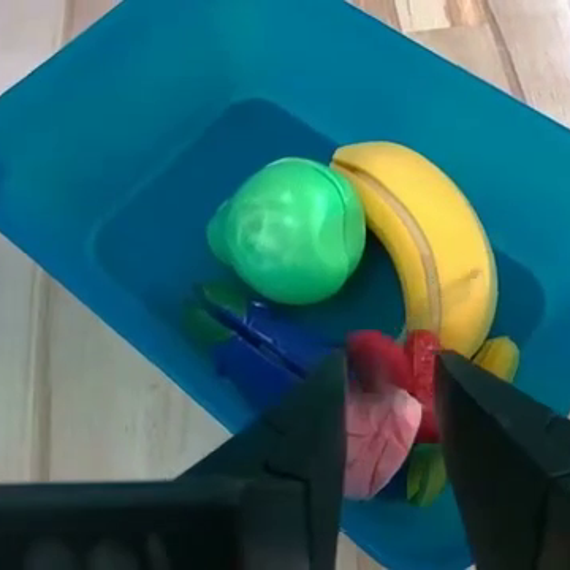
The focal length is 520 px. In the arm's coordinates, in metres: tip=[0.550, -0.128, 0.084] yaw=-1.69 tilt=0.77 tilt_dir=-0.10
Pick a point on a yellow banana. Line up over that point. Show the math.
Yellow banana: at (436, 246)
Going straight down, the gripper lands at: (394, 401)
Error right in the picture ≈ 0.017 m
Error up in the picture ≈ 0.055 m
Picture right, in the arm's axes = (cos(yaw), sin(yaw)) = (cos(-1.69), sin(-1.69)) = (-0.119, -0.993)
Picture up, in the arm's axes = (-sin(yaw), cos(yaw)) = (0.993, -0.119)
Move = error right × picture right + error up × picture up = 0.017 × (-0.119, -0.993) + 0.055 × (0.993, -0.119) = (0.053, -0.023) m
New position = tip + move = (0.550, -0.128) + (0.053, -0.023) = (0.603, -0.151) m
Length of the move = √(0.053² + (-0.023)²) = 0.058 m
Lined up before moving (within 0.02 m)? 0.058 ≥ 0.02, so no
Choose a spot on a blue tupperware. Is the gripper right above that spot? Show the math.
Blue tupperware: at (38, 143)
Going straight down, the gripper lands at: (394, 401)
Error right in the picture ≈ -0.114 m
Error up in the picture ≈ 0.082 m
Picture right, in the arm's axes = (cos(yaw), sin(yaw)) = (cos(-1.69), sin(-1.69)) = (-0.119, -0.993)
Picture up, in the arm's axes = (-sin(yaw), cos(yaw)) = (0.993, -0.119)
Move = error right × picture right + error up × picture up = -0.114 × (-0.119, -0.993) + 0.082 × (0.993, -0.119) = (0.095, 0.103) m
New position = tip + move = (0.550, -0.128) + (0.095, 0.103) = (0.645, -0.025) m
Length of the move = √(0.095² + 0.103²) = 0.140 m
Lined up (within 0.02 m)? 0.140 ≥ 0.02, so no
